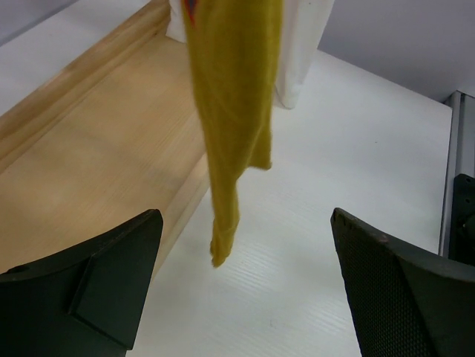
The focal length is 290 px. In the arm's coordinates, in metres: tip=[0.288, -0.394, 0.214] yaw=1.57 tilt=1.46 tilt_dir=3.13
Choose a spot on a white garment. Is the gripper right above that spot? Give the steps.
White garment: pixel (306, 16)
Where the gripper would land: (221, 295)
Gap right in the image ≈ 0.082 m
Gap up in the image ≈ 0.299 m
Image right, in the arm's axes = (cos(yaw), sin(yaw)) = (cos(1.57), sin(1.57)) = (0.001, 1.000)
Image up, in the arm's axes = (-sin(yaw), cos(yaw)) = (-1.000, 0.001)
Move = gap right × image right + gap up × image up = 0.082 × (0.001, 1.000) + 0.299 × (-1.000, 0.001) = (-0.299, 0.082) m
Goal = tip + move = (0.288, -0.394) + (-0.299, 0.082) = (-0.011, -0.312) m
Length of the move = √((-0.299)² + 0.082²) = 0.310 m
Lined up (within 0.02 m)? 0.310 ≥ 0.02, so no
